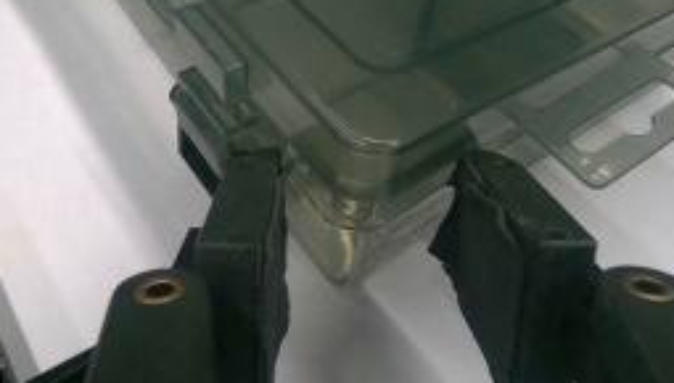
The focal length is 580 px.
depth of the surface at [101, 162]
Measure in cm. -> 14.5 cm.
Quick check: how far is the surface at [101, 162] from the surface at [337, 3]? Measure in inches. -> 3.1 in.
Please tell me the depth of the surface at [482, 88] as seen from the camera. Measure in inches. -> 3.5 in.
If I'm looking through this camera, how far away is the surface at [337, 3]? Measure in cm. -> 9.9 cm.
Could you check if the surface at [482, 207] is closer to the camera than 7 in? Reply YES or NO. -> YES.
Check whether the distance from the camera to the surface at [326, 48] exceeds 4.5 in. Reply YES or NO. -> NO.
